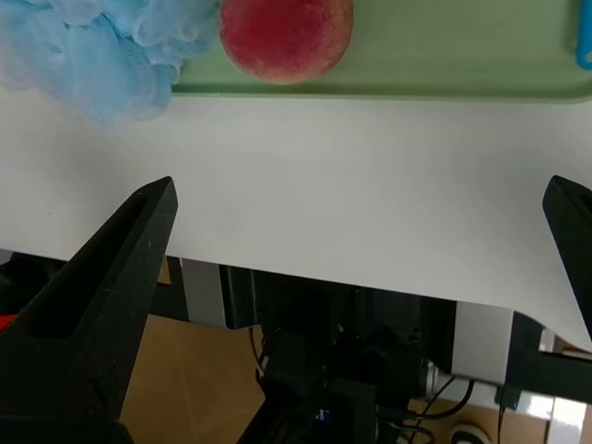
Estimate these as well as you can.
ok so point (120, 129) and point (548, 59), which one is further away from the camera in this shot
Point (120, 129) is the farther one.
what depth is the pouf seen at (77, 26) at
25.3 centimeters from the camera.
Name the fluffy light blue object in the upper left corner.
A mesh bath pouf
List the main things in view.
Bath pouf, peach-like fruit, green tray, white tabletop, black gripper fingers, cables
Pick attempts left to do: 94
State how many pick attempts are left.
94 pick attempts
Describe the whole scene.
A white tabletop is seen from above, with a green tray along the top holding a reddish, peach-like fruit and a light blue mesh pouf at its left end. Two black gripper fingers reach in from the left and right sides. Below the table edge are black and silver equipment, some cables and a brown floor.
